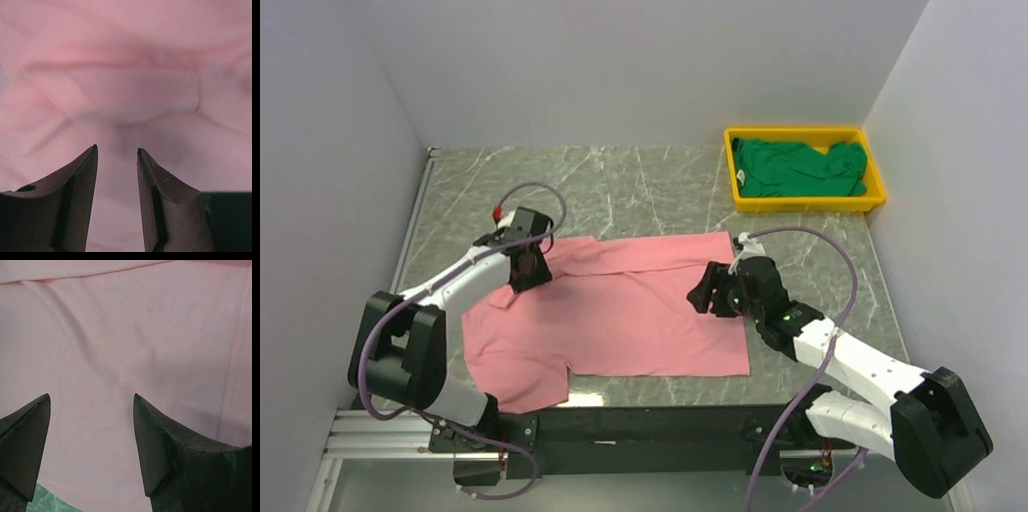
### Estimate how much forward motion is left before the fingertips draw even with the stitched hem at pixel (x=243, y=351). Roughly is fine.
About 4 centimeters along the axis.

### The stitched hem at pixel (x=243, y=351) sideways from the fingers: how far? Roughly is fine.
From here, 12 centimeters to the right.

